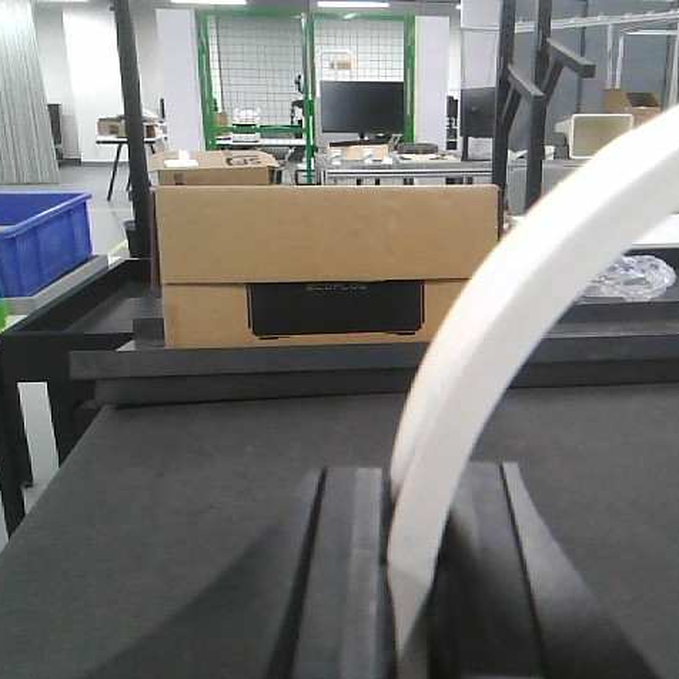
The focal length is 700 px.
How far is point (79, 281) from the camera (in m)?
1.649
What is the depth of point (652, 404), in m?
0.904
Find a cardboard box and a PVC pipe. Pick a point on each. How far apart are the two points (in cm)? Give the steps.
Cardboard box: pixel (328, 266), depth ≈ 97.6 cm
PVC pipe: pixel (571, 227), depth ≈ 7.9 cm
Gap across the image ≈ 12.8 cm
Depth gap = 97.6 - 7.9 = 89.7 cm
Distance = √(gap across the image² + depth gap²) = √(12.8² + 89.7²) = 90.6 cm
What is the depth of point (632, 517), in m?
0.672
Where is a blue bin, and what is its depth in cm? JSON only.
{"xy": [23, 236], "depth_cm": 142.3}
